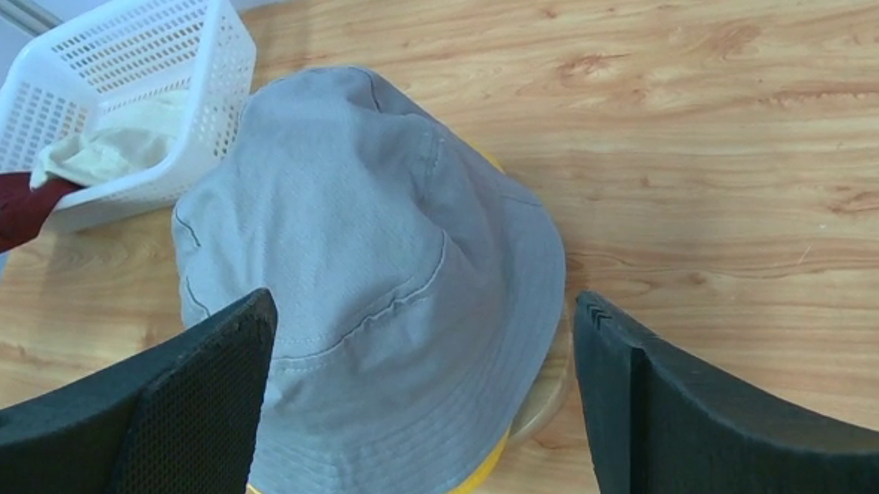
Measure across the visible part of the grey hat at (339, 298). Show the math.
Real span ≈ 20.1 cm
Opposite edges: (194, 187), (507, 427)
Span in pixels = √((507 - 194)² + (427 - 187)²) = 394 px
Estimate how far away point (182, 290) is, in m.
0.291
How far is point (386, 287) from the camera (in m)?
0.255
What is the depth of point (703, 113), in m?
0.471
